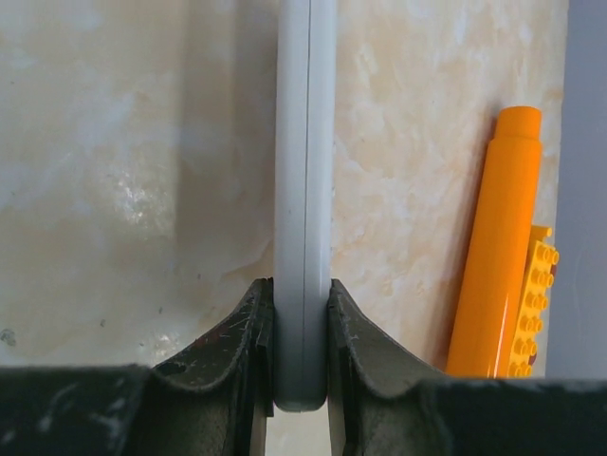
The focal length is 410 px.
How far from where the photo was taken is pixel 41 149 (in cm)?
12.1

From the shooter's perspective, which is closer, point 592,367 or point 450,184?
point 450,184

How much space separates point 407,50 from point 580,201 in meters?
0.28

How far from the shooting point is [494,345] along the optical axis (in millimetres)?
237

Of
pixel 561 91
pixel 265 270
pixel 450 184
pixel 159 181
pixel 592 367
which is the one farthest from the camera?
pixel 592 367

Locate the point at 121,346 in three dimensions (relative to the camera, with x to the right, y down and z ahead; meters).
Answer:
(-0.063, 0.041, 0.143)

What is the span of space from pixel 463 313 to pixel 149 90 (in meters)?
0.21

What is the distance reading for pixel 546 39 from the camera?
0.965 feet

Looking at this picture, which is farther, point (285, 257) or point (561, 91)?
point (561, 91)

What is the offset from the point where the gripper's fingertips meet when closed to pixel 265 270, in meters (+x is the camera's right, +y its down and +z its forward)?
(-0.015, -0.004, 0.025)

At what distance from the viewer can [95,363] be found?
138 millimetres

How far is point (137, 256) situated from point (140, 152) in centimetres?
3.6

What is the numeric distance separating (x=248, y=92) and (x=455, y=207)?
15.4cm

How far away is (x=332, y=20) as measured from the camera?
11.7 cm

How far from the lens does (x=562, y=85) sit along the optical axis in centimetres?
31.9

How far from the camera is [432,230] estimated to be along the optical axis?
0.24 m

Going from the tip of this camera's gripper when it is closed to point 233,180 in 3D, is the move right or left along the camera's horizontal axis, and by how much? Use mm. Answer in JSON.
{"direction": "left", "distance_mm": 26}

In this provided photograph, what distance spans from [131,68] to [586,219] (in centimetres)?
40.9

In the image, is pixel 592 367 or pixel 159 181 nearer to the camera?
pixel 159 181

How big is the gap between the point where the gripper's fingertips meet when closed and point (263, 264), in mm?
29

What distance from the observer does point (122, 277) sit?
0.459ft

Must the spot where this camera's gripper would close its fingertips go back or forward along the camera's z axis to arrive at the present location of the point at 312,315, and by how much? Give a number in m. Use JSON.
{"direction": "back", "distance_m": 0.033}

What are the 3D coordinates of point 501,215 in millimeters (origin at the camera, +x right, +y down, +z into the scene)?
(119, -8, 244)

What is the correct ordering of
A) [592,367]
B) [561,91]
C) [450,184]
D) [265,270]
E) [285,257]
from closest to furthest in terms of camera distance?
[285,257]
[265,270]
[450,184]
[561,91]
[592,367]

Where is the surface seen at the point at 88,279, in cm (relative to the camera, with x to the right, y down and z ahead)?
(-7.0, 1.7, 13.4)

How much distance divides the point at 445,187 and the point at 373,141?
67 mm

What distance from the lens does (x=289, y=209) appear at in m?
0.12
